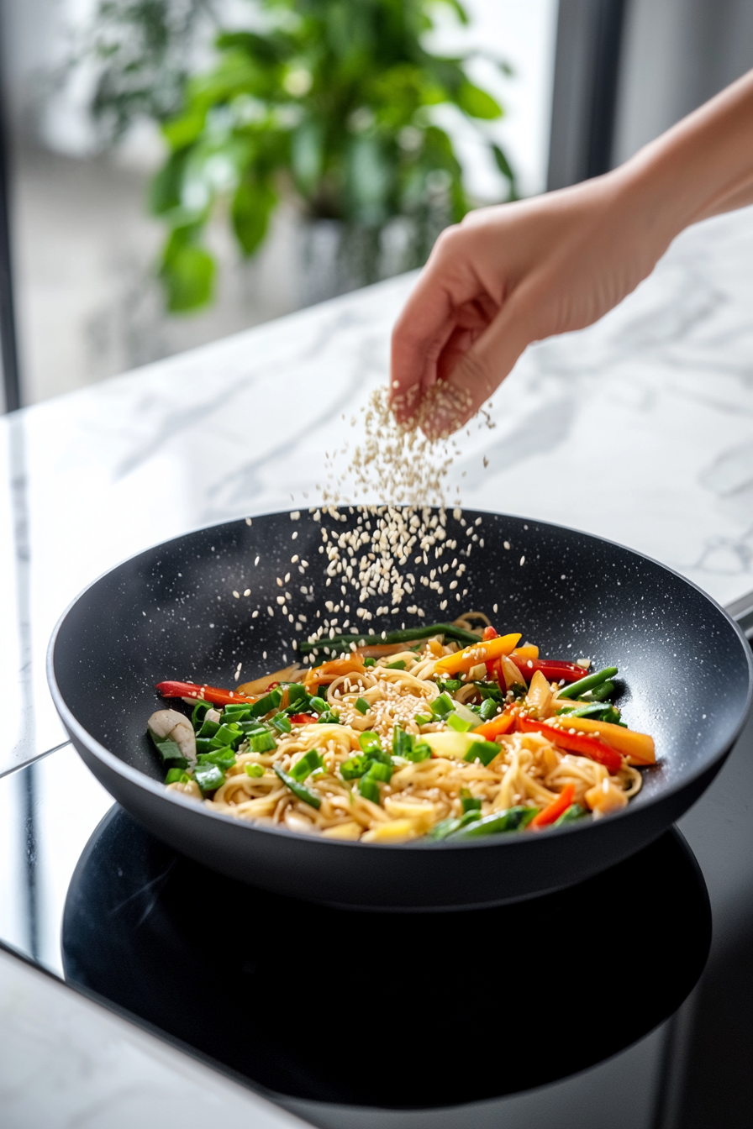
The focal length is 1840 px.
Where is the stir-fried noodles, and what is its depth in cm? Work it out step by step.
Pixel: (410, 742)
Edges: (160, 748), (650, 738)
Size in pixels = √((650 − 160)² + (748 − 738)²) = 490 px
True size ≈ 20.0 cm
Distance = focal length × true size ÷ size in pixels = 1840 × 20.0 ÷ 490 = 75.1 cm
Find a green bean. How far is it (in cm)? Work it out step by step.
Pixel: (388, 637)
Edges: (298, 646), (474, 635)
Size in pixels = √((474 − 298)² + (646 − 635)²) = 176 px
True size ≈ 8.2 cm
Distance = focal length × true size ÷ size in pixels = 1840 × 8.2 ÷ 176 = 85.7 cm
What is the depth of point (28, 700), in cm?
82.4
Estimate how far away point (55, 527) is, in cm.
97.0
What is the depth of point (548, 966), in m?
0.678
